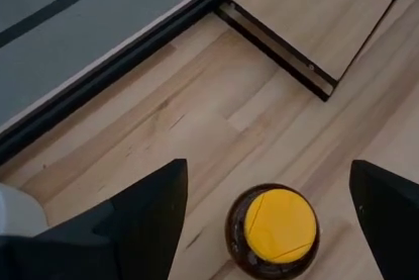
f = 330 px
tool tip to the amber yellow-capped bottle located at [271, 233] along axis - 77 mm
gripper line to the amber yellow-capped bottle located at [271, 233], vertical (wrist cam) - 84 mm down
